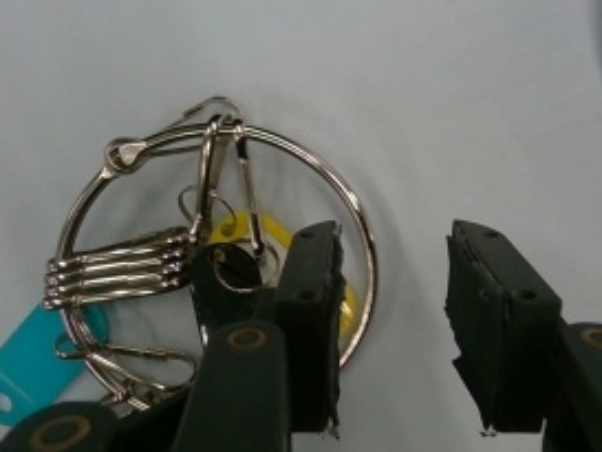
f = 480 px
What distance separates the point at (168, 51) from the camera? The camera is 0.149 meters from the point at (168, 51).
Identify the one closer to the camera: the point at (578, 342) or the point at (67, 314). The nearer one is the point at (578, 342).
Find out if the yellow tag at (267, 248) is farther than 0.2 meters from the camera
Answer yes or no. no
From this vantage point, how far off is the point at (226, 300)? Its depth is about 0.133 meters.
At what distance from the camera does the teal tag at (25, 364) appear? Looks like 0.149 meters.
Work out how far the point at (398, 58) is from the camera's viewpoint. The point at (398, 58) sits about 0.140 meters away.
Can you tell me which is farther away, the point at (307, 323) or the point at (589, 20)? The point at (589, 20) is the more distant one.
